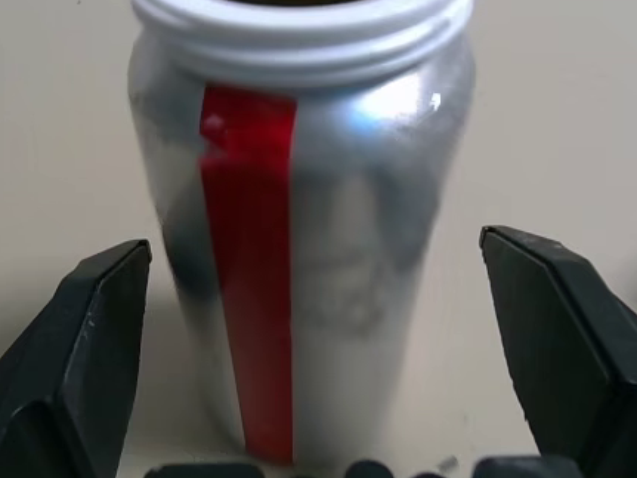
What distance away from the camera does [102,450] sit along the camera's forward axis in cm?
8.8

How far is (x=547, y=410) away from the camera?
9.7 centimetres

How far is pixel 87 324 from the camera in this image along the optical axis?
0.09 m

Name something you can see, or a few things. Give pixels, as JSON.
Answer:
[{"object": "bottle", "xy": [296, 169]}]

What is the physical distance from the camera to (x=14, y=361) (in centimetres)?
8.0

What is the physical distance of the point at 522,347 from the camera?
0.11m

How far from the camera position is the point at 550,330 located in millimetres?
96
